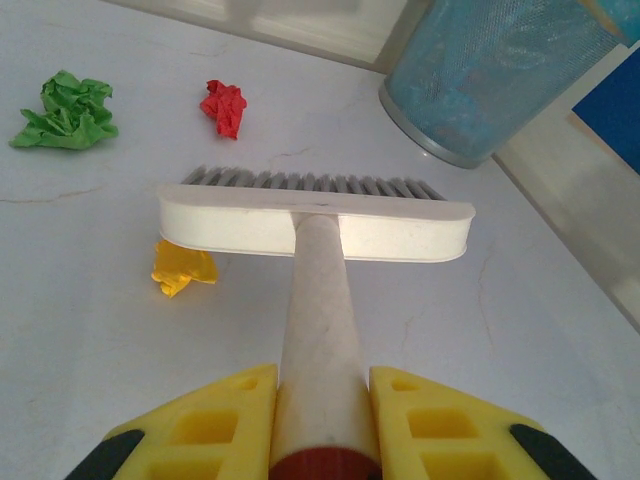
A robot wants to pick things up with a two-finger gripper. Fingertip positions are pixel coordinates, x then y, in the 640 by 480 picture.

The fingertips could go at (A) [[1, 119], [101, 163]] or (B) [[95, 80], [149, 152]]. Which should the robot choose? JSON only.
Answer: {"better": "A", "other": "slips"}

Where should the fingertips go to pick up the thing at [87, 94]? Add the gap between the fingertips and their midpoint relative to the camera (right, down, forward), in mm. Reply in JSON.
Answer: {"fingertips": [[2, 115], [131, 136]], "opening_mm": 82, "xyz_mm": [-187, -85, 294]}

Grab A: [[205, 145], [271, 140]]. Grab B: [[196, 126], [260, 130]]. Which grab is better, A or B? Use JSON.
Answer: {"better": "B", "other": "misses"}

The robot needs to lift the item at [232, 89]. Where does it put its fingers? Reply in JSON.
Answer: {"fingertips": [[193, 97], [250, 126]]}

